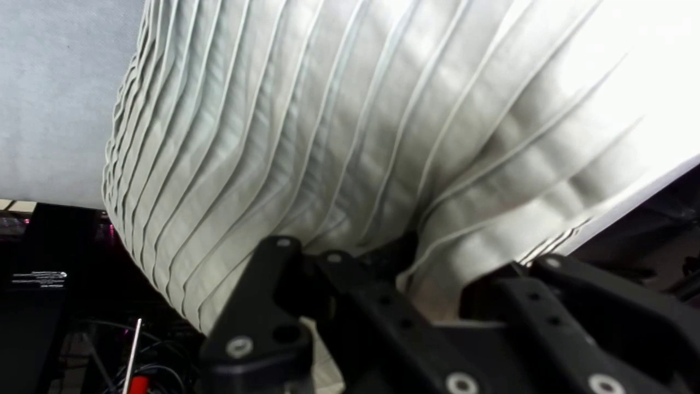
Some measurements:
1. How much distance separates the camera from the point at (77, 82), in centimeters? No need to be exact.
34cm
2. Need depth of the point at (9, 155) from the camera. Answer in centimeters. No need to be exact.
38cm
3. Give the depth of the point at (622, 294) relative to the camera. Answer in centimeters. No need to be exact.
10cm
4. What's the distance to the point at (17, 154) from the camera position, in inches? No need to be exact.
15in
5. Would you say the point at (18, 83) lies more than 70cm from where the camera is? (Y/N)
N
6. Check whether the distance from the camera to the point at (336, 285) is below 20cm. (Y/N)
Y
